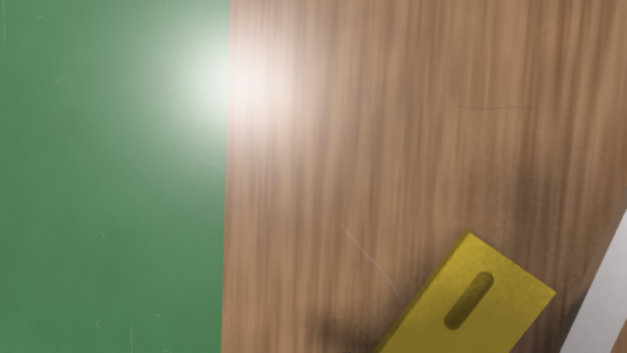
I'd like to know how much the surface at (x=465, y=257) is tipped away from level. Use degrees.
0
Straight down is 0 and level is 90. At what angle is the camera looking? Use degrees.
8
